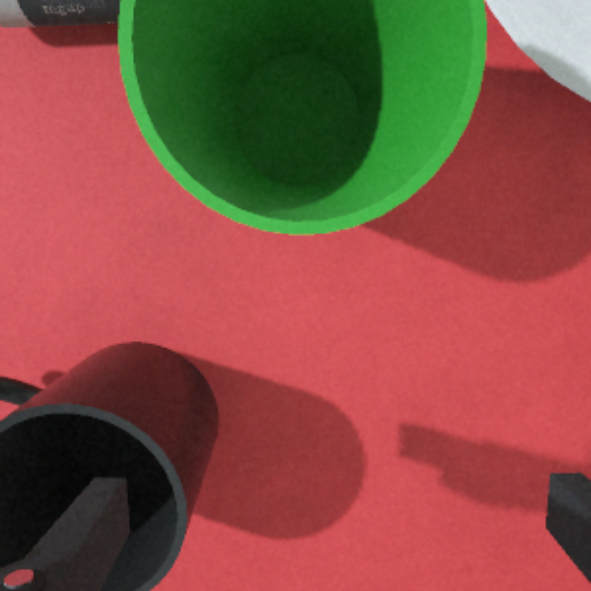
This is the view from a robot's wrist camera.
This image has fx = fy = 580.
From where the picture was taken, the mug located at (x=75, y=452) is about 25.9 cm away.
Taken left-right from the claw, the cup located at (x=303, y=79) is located 0.7 cm left.
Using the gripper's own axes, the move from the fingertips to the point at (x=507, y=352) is 8.4 cm right, 0.9 cm up and 11.8 cm forward.
